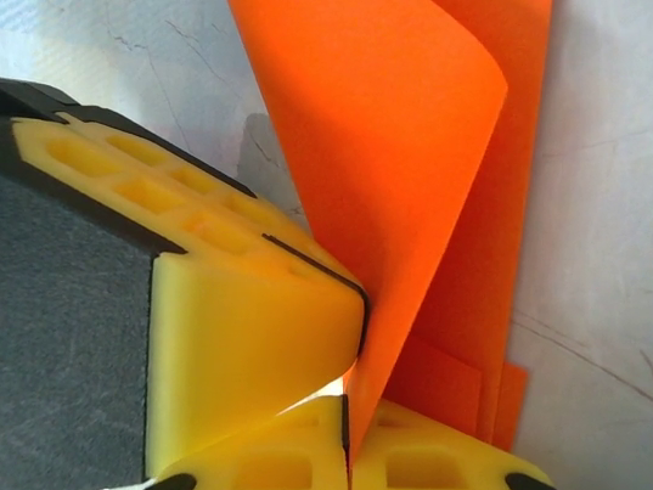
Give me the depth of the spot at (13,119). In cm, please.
7.4 cm
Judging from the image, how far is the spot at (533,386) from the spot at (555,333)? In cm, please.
0.9 cm
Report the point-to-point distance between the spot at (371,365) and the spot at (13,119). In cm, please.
6.9 cm
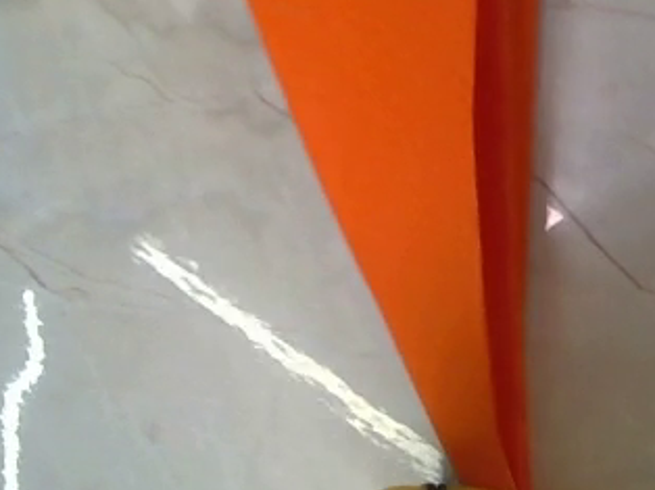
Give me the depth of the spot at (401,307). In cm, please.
8.6 cm
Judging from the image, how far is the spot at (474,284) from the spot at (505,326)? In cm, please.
0.5 cm
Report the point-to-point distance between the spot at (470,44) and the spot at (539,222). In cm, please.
1.8 cm
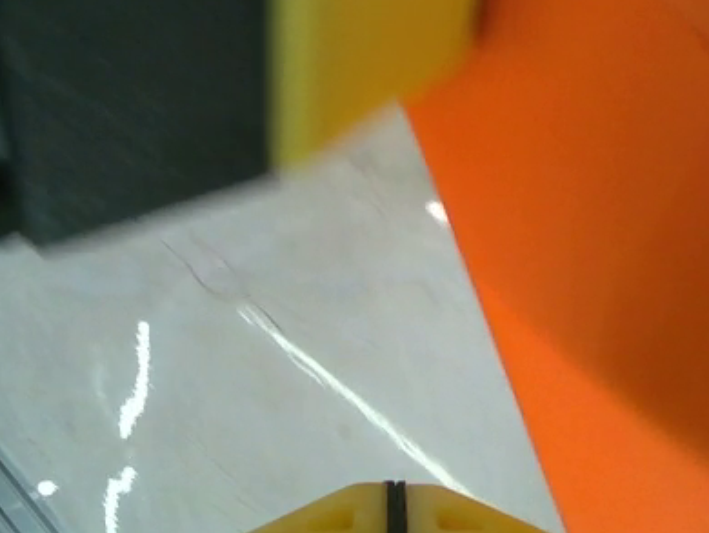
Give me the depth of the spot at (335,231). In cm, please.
14.4 cm
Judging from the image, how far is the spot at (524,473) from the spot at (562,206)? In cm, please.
5.2 cm
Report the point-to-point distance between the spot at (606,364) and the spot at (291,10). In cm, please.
7.4 cm
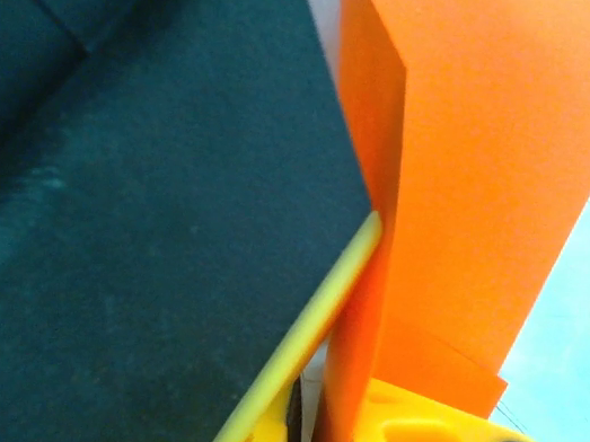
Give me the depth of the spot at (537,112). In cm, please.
11.0 cm
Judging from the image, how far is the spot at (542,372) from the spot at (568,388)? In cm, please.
0.7 cm
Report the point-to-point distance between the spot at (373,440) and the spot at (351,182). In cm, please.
3.9 cm
